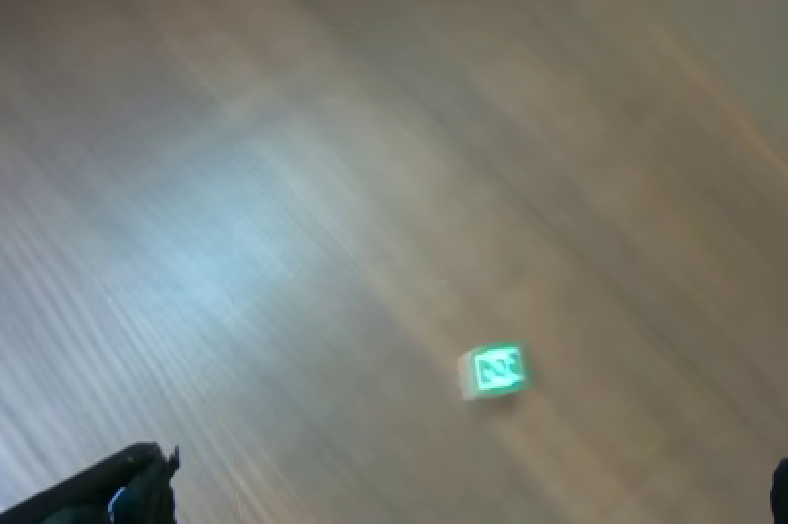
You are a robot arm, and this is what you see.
Robot, how far are your fingertips from the green-faced wooden cube near (493, 363)? Answer in inches.
12.7 inches.

